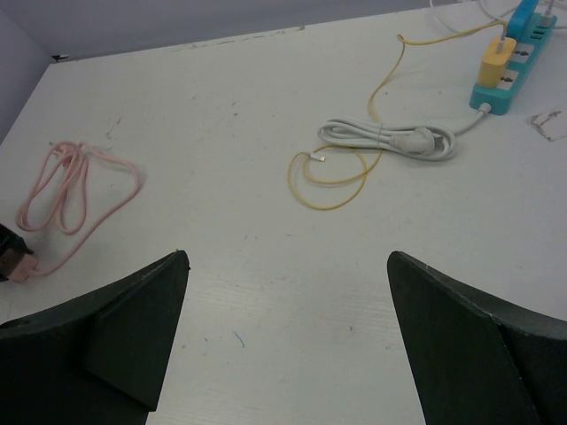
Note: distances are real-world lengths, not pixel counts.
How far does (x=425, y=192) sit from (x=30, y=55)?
0.975m

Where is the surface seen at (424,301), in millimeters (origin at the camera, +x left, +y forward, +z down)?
(-42, 109, 26)

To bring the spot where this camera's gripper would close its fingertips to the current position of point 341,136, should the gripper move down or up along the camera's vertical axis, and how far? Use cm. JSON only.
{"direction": "up", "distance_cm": 13.1}

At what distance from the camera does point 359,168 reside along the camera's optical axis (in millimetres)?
478

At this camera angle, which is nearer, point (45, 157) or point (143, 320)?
point (143, 320)

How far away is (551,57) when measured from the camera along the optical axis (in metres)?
0.473

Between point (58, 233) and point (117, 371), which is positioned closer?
point (117, 371)

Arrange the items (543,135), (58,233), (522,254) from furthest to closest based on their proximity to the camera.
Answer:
(58,233) → (543,135) → (522,254)

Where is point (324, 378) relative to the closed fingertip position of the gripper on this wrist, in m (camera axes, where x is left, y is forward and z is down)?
(-0.038, 0.227, 0.156)

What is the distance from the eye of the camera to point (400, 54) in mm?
550

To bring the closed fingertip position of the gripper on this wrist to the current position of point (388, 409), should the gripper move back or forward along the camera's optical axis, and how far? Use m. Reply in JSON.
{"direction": "forward", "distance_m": 0.198}

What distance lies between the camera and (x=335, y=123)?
474 mm

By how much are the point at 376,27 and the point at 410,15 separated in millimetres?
59

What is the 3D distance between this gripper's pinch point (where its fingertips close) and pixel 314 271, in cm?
28.8

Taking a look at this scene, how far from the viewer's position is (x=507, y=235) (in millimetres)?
389

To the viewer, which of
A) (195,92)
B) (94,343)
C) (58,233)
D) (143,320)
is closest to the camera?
(94,343)

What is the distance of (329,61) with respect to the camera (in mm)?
585

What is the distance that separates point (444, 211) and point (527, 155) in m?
0.125

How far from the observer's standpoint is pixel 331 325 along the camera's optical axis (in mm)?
398

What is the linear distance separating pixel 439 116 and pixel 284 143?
0.734 feet

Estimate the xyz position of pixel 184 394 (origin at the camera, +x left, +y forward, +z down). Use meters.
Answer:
(0.125, 0.409, 0.209)

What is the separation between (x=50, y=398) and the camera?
0.219 ft

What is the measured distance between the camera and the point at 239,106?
59.7cm

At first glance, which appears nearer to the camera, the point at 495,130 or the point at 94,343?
the point at 94,343

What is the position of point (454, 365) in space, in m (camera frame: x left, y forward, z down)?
(-0.043, 0.090, 0.038)

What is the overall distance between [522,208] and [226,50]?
57.8 cm

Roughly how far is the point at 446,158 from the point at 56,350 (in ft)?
1.534
